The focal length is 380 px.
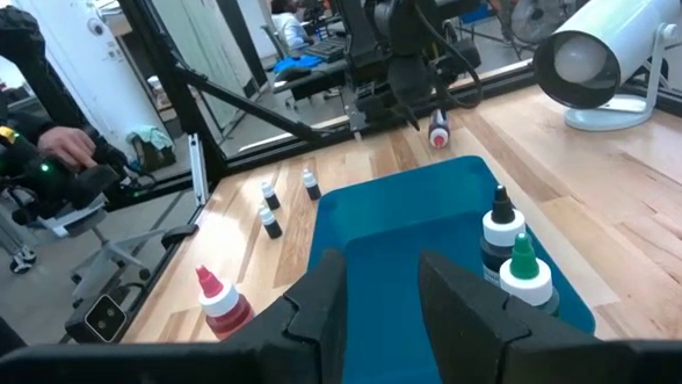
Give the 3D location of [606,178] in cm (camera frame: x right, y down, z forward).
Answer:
(29.9, -1.6, 41.7)

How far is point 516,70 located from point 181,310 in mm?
757

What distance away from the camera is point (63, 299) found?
240.7 cm

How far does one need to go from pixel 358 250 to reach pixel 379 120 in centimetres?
38.5

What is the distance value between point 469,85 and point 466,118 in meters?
0.13

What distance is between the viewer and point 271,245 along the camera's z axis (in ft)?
1.70

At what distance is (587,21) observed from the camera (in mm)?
442

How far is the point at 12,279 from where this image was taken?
2954mm

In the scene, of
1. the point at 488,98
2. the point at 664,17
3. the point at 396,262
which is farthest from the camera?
the point at 488,98

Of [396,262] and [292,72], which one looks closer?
[396,262]

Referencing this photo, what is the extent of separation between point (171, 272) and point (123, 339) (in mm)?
119

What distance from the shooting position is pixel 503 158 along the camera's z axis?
52.6 cm

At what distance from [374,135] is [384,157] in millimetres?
122

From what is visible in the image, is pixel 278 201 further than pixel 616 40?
Yes

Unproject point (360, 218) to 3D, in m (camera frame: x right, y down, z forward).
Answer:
(0.023, 0.032, 0.455)

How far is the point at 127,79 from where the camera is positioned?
151.59 inches

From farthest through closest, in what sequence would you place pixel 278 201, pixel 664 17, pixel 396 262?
pixel 278 201
pixel 664 17
pixel 396 262

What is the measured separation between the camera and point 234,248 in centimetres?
53.8

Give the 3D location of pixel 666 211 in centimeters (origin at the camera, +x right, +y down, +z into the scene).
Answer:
(30.7, 1.9, 34.6)

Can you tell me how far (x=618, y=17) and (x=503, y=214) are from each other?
359 millimetres

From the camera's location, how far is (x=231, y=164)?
823mm

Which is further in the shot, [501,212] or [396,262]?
[396,262]

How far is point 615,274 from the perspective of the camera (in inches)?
12.08
